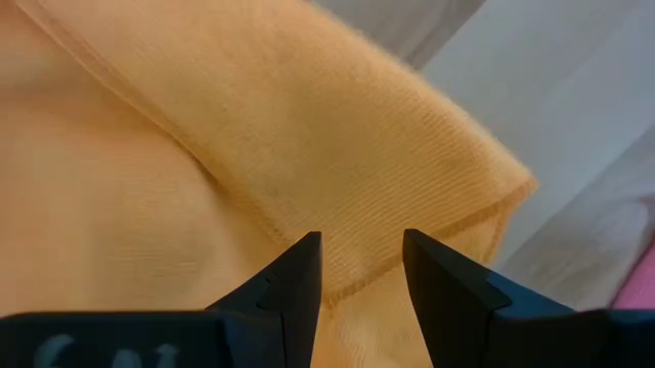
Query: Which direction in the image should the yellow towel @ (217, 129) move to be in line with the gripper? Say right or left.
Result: right
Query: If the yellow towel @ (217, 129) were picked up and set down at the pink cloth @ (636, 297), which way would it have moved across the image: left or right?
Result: right
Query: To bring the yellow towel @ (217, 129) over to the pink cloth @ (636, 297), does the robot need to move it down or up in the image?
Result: down
